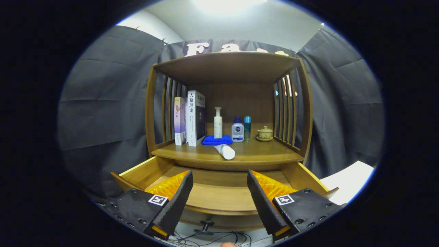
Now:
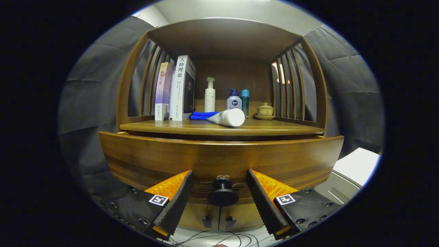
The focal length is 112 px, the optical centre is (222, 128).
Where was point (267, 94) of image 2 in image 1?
[269, 113]
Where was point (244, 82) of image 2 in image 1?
[249, 103]
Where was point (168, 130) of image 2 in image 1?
[186, 160]
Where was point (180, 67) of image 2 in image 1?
[190, 102]
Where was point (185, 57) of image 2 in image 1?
[193, 92]
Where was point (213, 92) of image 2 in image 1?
[220, 120]
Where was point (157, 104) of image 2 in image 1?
[176, 132]
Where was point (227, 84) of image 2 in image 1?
[234, 107]
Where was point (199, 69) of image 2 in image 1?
[208, 95]
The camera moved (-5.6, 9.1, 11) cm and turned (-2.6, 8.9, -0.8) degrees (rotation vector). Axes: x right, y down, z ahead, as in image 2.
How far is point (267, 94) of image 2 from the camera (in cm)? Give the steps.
Same point in image 1: (269, 113)
Lens distortion: too large to triangulate
Estimated depth ~ 53.2 cm
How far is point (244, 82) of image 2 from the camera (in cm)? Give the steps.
Same point in image 1: (249, 103)
Lens distortion: too large to triangulate
Estimated depth ~ 52.0 cm
